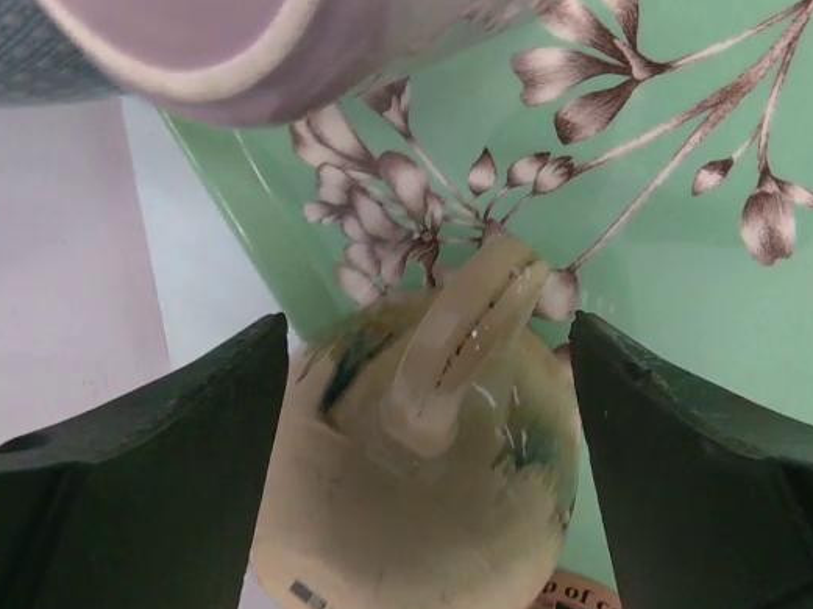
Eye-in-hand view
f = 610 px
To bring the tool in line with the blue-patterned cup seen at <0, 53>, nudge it left.
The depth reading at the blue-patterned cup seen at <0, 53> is 0.12 meters.
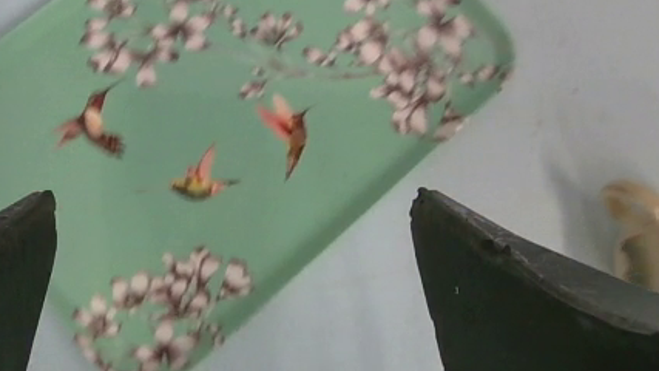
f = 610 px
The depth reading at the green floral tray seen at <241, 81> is 0.52 meters.
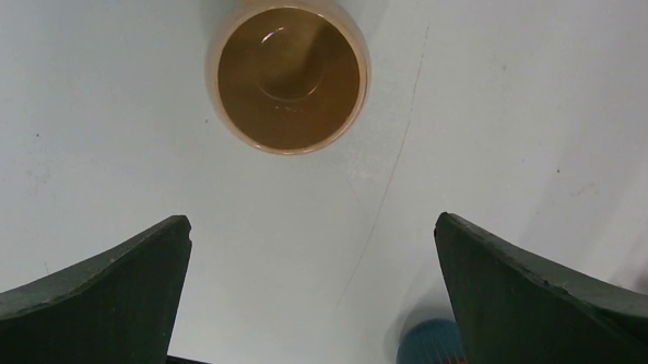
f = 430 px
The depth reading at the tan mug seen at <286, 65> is 0.31 meters.
